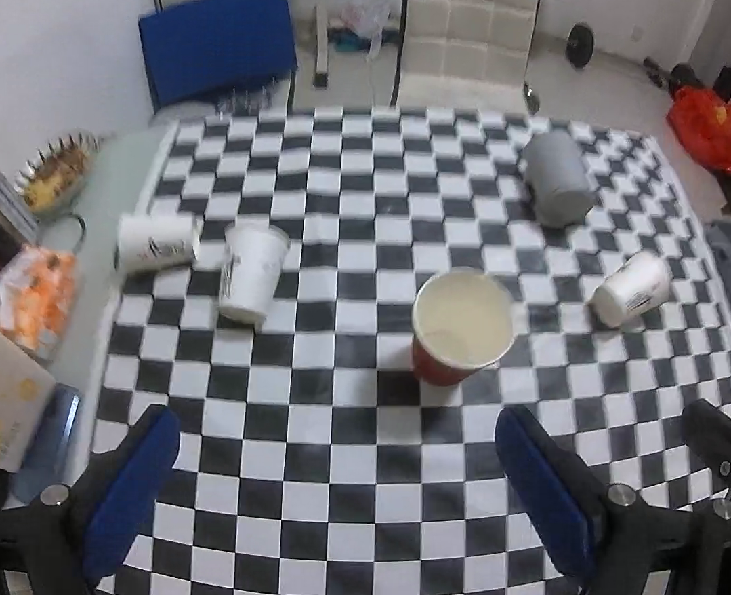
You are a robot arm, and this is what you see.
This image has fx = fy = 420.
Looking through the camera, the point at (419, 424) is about 413 mm away.
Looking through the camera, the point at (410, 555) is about 351 mm away.
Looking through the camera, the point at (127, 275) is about 479 mm away.
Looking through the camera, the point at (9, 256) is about 413 mm away.
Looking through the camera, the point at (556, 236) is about 529 mm away.
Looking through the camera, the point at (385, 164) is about 575 mm away.
